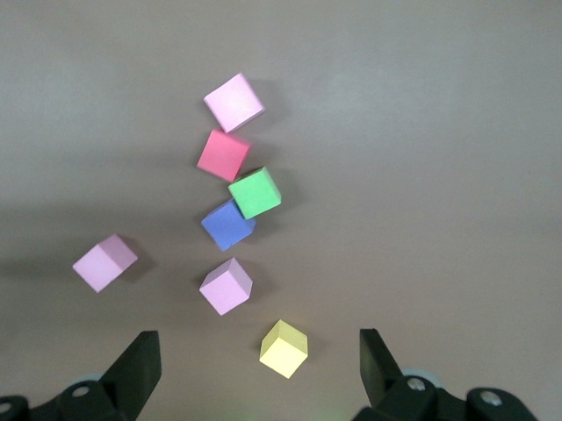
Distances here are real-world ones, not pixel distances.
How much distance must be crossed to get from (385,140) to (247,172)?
0.234 metres

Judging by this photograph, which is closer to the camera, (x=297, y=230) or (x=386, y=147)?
(x=386, y=147)

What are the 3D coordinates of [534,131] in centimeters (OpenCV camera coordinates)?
(40.8, -13.1, 54.6)

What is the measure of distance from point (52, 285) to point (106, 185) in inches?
9.00

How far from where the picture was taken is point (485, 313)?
0.629 metres

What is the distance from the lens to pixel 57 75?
1.777 feet

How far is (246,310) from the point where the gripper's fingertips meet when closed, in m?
0.494

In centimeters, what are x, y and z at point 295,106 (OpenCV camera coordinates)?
(2.0, -17.0, 54.6)

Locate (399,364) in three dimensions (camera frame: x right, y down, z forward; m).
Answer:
(0.226, 0.298, 0.659)

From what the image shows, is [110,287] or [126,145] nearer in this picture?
[126,145]

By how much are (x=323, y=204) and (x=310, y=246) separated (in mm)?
78

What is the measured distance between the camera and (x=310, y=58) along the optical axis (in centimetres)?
52.7

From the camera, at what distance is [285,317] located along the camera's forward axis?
63.9cm

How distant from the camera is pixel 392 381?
11.2cm

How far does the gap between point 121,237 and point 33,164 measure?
0.190m

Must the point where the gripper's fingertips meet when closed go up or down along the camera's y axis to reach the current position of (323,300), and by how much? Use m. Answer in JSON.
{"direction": "down", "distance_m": 0.104}

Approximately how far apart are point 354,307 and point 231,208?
11.78 inches

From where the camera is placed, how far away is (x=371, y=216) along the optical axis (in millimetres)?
588

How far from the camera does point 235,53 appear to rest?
0.528 meters

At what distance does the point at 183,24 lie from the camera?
51.9 centimetres

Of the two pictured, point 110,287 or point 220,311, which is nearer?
point 220,311

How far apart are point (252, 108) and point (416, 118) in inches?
10.44

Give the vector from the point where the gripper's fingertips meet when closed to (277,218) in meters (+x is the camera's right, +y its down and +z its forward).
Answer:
(0.000, -0.048, 0.429)

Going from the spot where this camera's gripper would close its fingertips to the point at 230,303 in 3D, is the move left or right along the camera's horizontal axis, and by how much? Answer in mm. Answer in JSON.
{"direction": "left", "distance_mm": 77}

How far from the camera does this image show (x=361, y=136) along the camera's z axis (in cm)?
55.5
